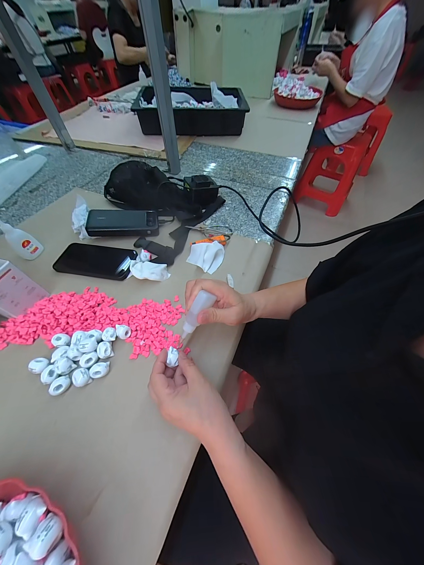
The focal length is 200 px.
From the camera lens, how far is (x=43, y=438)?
0.26 m

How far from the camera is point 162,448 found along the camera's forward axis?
25.3cm

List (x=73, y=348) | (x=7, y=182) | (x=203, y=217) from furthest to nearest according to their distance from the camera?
(x=7, y=182)
(x=203, y=217)
(x=73, y=348)

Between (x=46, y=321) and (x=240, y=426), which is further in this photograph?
(x=240, y=426)

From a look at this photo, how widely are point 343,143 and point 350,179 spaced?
10.60 inches

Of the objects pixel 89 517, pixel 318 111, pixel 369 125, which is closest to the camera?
pixel 89 517

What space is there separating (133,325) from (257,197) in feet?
1.57

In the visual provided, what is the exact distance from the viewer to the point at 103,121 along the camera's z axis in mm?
1016

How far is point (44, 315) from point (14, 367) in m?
0.09

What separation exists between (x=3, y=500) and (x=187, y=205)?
0.55 metres

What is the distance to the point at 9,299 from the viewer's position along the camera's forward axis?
1.058 ft

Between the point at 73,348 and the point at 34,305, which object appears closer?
the point at 73,348

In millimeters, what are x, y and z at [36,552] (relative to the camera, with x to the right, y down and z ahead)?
(-157, 241, 175)

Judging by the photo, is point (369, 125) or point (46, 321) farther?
point (369, 125)

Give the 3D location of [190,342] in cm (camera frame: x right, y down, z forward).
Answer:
(-3.6, 9.9, 32.6)

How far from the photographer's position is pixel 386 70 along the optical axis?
3.568 feet

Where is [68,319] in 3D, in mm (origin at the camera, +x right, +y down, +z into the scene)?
(-247, 65, 339)

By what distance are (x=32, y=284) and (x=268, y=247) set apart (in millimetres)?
473

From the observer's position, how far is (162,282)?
1.321 ft

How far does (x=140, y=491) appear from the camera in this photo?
231mm

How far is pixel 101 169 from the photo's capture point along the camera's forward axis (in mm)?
687

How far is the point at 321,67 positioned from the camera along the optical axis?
1.27 m

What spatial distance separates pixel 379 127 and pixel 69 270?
113.37 inches
